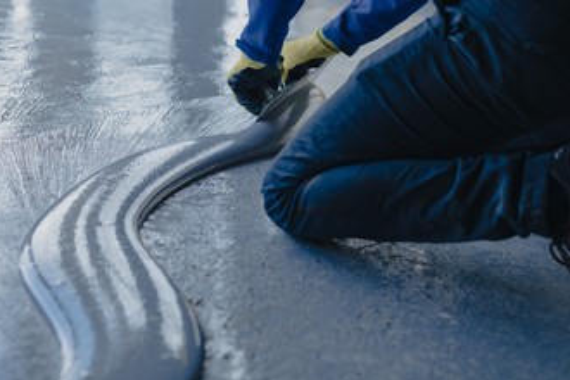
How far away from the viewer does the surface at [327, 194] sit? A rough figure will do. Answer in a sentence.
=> It's roughly 2.1 meters from the lens.
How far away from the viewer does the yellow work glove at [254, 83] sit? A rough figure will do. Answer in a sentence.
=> It's roughly 2.6 meters from the lens.
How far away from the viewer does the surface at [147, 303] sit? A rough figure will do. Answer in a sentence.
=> It's roughly 1.9 meters from the lens.
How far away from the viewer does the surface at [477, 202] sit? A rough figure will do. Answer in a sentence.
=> It's roughly 1.9 meters from the lens.
